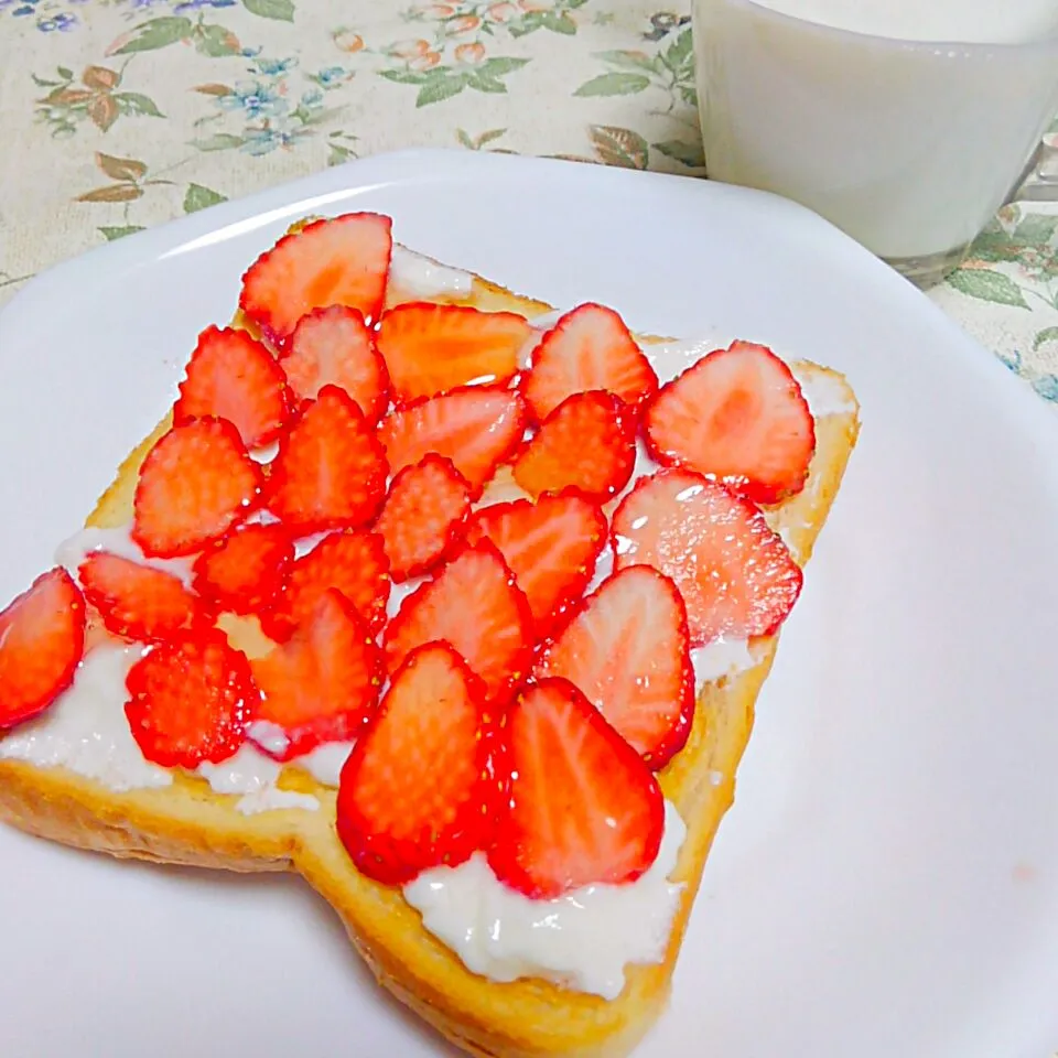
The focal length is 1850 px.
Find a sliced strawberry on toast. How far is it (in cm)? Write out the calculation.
Position in the image: (422, 773)
Edges: (391, 883), (457, 654)
Size in pixels = √((457 - 391)² + (883 - 654)²) = 238 px
Physical size ≈ 3.3 cm
Depth = focal length · physical size / size in pixels = 1850 · 3.3 / 238 = 25.7 cm
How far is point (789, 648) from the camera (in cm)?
30.3
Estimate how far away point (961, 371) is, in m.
0.323
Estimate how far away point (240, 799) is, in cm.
26.8
